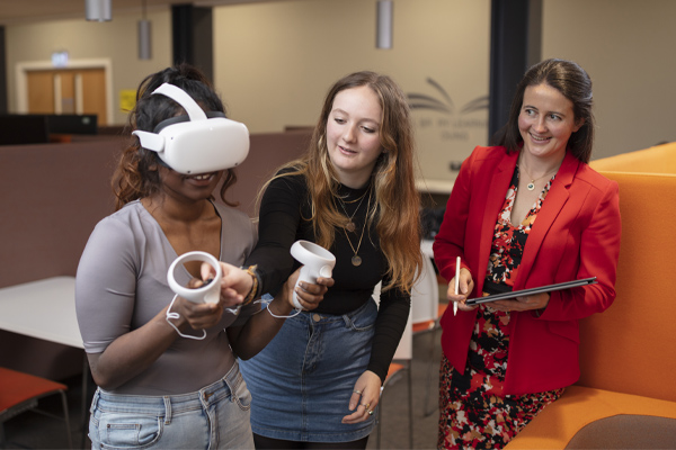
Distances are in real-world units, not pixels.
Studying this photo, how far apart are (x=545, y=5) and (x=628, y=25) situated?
1.03 m

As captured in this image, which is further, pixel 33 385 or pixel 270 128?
pixel 270 128

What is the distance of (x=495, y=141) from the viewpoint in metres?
1.83

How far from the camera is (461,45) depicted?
8.37m

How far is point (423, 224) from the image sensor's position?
174 centimetres

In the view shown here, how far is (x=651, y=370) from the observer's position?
189 centimetres

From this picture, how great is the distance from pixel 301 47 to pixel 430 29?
2.07m

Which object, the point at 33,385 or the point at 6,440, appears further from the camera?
the point at 6,440

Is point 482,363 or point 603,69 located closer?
point 482,363

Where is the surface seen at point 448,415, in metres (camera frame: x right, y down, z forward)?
(0.30, 0.52, 1.81)

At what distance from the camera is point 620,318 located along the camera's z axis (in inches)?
74.9

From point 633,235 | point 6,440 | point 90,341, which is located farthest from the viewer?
point 6,440

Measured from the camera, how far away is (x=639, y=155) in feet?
8.11

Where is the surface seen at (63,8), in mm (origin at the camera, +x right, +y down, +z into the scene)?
(-3944, -3118, 9461)

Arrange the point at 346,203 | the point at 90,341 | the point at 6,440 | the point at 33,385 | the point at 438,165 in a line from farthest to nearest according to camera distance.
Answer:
1. the point at 438,165
2. the point at 6,440
3. the point at 33,385
4. the point at 346,203
5. the point at 90,341

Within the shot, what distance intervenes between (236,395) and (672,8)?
7.28 m

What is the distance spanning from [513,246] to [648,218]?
0.47 m

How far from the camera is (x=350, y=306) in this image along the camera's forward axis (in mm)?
1491

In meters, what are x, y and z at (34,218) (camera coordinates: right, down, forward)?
(-1.54, -0.03, 3.33)

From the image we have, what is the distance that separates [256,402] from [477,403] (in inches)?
23.2

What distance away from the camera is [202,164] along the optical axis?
1047mm

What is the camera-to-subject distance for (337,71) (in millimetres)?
9320

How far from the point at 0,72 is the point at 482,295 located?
518 inches
